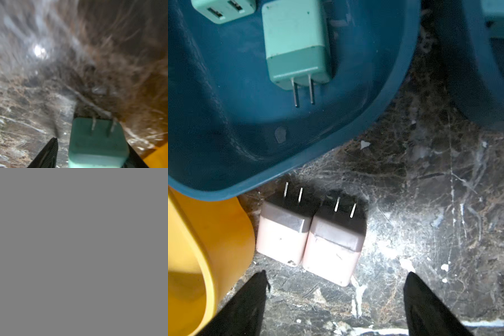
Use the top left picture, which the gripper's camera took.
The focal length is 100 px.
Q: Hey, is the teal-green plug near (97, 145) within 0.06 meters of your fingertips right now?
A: Yes.
